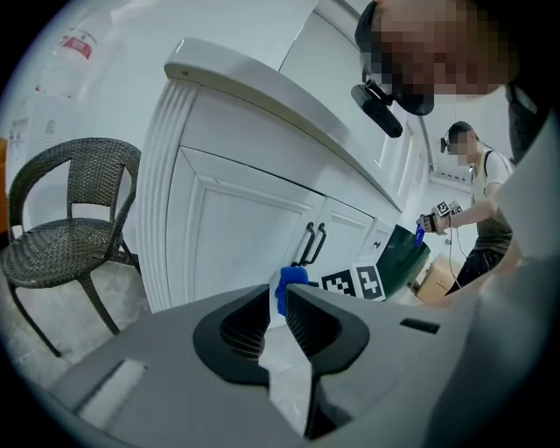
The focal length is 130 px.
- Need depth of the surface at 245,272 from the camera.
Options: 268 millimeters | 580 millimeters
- 268 millimeters
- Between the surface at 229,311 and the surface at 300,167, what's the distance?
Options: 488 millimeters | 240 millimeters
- 240 millimeters
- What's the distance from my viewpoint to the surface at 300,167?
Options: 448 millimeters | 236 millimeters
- 236 millimeters
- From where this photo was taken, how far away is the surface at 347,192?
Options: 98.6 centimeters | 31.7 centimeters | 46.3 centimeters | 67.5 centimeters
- 31.7 centimeters
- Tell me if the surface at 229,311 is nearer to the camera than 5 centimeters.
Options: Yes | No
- No
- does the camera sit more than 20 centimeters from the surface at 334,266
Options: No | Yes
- Yes
